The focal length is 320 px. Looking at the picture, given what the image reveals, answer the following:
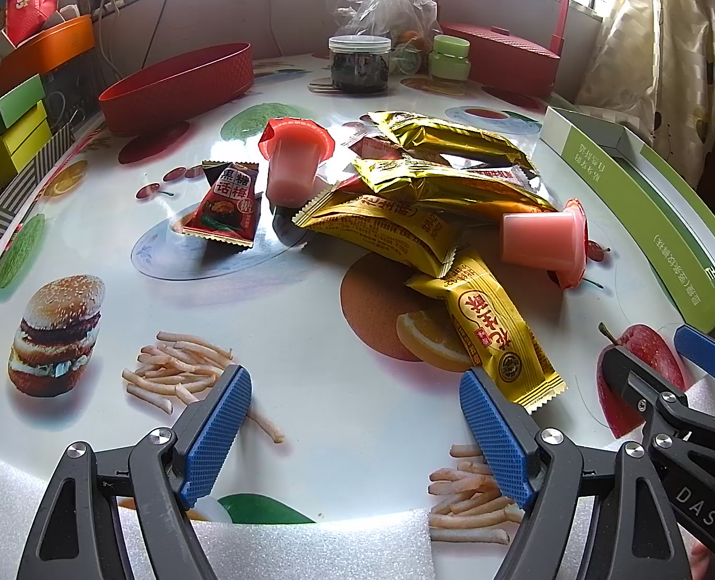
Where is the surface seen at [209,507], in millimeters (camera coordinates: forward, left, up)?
(88, 54, -80)

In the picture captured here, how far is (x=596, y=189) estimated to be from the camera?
204 mm

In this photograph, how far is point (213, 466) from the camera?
0.252 ft

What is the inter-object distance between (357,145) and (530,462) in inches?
8.20

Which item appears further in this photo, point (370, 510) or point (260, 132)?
point (260, 132)

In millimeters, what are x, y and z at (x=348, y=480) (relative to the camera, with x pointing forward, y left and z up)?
(99, 3, -67)

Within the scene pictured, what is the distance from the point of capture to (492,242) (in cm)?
16.7

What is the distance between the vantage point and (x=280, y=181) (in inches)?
6.40

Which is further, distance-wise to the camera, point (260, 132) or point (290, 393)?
point (260, 132)

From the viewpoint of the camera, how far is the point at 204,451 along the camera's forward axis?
0.072m

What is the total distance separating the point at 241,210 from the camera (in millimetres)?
166

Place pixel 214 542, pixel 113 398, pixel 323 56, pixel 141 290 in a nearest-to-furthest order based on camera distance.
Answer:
pixel 214 542, pixel 113 398, pixel 141 290, pixel 323 56

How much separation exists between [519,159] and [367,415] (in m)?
0.210

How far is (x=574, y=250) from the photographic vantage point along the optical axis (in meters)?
0.121

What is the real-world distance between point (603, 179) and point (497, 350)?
205mm

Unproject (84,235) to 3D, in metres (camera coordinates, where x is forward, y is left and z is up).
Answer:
(0.171, 0.203, 0.040)

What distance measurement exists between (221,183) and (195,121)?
184 millimetres

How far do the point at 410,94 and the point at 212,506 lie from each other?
384 millimetres

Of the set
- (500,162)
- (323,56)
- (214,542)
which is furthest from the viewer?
(323,56)

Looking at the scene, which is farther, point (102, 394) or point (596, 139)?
point (596, 139)

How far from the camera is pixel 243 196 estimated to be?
0.554 ft

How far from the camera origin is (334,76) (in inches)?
12.05

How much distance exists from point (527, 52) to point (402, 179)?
0.395 m
